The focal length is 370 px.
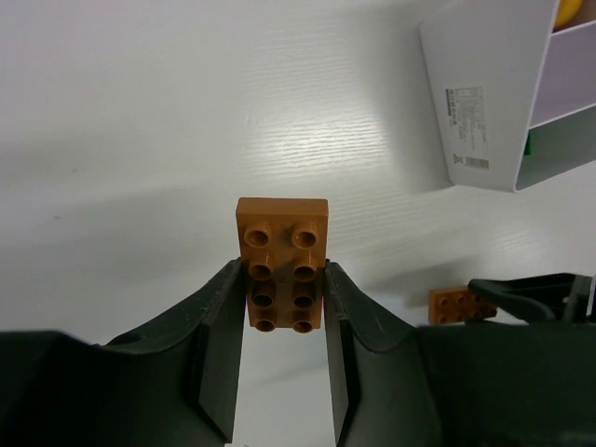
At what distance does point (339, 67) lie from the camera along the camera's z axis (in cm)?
28.5

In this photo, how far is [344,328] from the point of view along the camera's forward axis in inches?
3.19

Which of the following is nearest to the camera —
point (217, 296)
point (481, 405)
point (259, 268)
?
point (481, 405)

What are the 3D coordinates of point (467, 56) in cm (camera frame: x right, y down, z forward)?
(11.8, -12.0, 25.9)

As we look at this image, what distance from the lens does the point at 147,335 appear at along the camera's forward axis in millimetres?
75

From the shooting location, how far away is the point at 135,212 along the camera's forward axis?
263mm

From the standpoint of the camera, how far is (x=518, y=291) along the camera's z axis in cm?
28.9

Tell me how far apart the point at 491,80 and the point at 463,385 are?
0.876 feet

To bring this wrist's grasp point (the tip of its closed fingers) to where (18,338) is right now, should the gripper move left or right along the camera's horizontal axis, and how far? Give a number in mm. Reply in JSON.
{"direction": "left", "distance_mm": 20}

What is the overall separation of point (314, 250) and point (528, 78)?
0.185 metres

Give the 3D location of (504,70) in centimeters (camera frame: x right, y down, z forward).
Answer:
(13.1, -9.9, 23.3)

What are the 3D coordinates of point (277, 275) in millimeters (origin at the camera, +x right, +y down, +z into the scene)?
(-9, 20, 141)

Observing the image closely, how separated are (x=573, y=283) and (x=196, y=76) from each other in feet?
1.024

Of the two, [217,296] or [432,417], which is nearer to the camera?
[432,417]

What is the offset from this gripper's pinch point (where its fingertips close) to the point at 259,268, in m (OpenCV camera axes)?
(-0.009, -0.001, -0.010)

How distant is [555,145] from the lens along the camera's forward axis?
310 mm

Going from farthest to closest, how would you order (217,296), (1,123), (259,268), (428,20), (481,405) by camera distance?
(428,20), (1,123), (259,268), (217,296), (481,405)

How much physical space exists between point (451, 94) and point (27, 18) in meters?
0.298

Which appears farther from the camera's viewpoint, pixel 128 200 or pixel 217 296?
pixel 128 200

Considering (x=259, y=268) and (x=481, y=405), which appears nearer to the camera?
(x=481, y=405)

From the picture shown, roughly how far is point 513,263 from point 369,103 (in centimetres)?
21.9

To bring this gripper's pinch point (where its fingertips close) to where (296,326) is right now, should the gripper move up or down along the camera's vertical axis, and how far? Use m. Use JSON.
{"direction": "down", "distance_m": 0.025}

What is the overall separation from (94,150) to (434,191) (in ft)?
0.895

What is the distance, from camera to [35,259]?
25.0 centimetres

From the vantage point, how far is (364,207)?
0.310m

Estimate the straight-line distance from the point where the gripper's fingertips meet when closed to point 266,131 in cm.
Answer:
15.8

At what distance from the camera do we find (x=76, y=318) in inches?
10.38
